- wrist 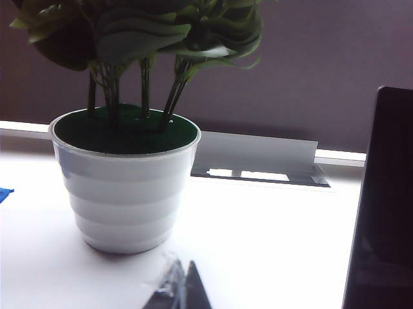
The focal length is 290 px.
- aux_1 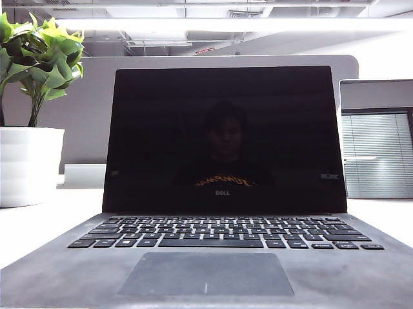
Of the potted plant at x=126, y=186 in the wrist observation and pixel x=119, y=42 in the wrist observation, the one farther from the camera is the potted plant at x=126, y=186 in the wrist observation.
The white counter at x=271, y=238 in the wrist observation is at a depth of 0.384 m.
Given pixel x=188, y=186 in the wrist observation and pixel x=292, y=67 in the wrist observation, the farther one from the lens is pixel x=292, y=67 in the wrist observation.
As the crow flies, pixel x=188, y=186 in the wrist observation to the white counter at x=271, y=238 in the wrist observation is 0.163 m.
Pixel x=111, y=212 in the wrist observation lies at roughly 0.296 m from the camera.
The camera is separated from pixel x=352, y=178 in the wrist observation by 0.581 m.
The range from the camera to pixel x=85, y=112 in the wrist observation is 0.344 m.
